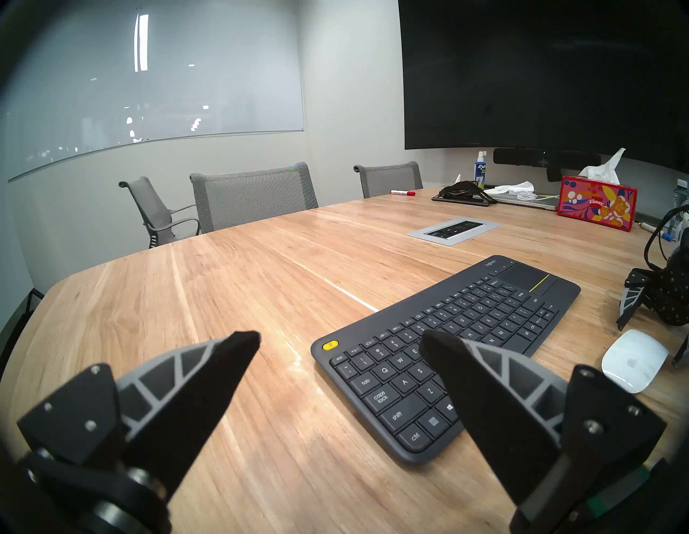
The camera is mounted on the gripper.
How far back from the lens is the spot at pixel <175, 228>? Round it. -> Around 212 centimeters.
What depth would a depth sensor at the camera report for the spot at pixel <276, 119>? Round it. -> It's roughly 246 centimeters from the lens.
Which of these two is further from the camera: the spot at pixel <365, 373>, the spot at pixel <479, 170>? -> The spot at pixel <479, 170> is further.
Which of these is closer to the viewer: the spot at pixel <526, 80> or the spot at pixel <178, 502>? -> It looks like the spot at pixel <178, 502> is nearer.
